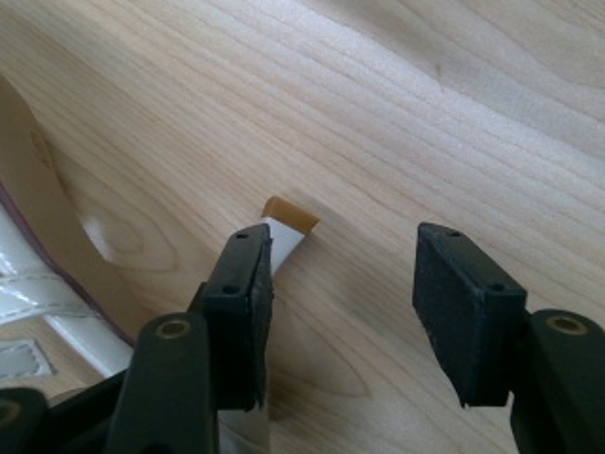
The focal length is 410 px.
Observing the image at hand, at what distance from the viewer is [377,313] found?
13.6 centimetres

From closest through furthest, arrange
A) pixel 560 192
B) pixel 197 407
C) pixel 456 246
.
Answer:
pixel 197 407, pixel 456 246, pixel 560 192

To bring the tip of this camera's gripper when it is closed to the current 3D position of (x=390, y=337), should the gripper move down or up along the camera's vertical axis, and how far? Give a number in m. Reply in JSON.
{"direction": "down", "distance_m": 0.030}

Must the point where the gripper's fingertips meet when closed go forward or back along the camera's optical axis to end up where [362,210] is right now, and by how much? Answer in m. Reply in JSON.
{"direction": "forward", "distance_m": 0.025}

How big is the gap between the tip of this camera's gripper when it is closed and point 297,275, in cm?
3.0

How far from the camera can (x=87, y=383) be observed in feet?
0.468

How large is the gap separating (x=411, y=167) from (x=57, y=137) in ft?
0.403

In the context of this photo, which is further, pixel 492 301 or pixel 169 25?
pixel 169 25

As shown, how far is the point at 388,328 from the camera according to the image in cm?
13.6

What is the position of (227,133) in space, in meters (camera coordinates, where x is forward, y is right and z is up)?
(0.140, -0.025, 0.032)

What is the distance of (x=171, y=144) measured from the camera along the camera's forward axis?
142 millimetres

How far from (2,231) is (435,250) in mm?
91

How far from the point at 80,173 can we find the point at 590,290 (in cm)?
17.6

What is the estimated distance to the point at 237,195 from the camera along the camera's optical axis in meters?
0.140

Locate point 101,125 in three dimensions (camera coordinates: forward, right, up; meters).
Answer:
(0.144, -0.070, 0.035)

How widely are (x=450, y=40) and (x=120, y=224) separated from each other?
5.04 inches

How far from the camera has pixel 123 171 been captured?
0.143 metres

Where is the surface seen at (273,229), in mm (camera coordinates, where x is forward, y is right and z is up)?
(121, -9, -1)

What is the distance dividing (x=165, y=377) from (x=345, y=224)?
0.089m

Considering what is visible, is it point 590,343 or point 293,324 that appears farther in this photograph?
point 293,324

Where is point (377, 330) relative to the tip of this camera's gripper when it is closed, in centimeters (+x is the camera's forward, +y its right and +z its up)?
(2.4, 1.4, -2.8)

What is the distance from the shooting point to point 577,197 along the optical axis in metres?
0.132

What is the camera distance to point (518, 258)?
0.133m

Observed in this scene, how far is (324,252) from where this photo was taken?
0.137 m

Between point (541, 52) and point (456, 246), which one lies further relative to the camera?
point (541, 52)

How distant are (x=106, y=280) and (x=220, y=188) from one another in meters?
0.051

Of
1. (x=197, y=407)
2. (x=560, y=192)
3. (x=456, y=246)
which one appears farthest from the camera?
(x=560, y=192)
